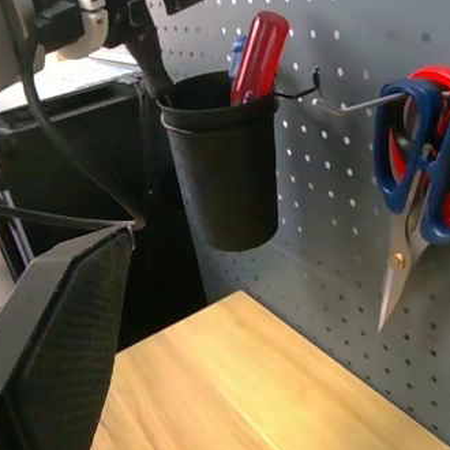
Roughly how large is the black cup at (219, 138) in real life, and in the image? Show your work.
Real size ≈ 13.1 cm
Opposite edges: (219, 72), (219, 248)
Size in pixels = 248 - 72 = 176 px
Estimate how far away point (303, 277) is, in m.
0.507
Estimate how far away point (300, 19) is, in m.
0.365
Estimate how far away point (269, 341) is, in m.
0.562
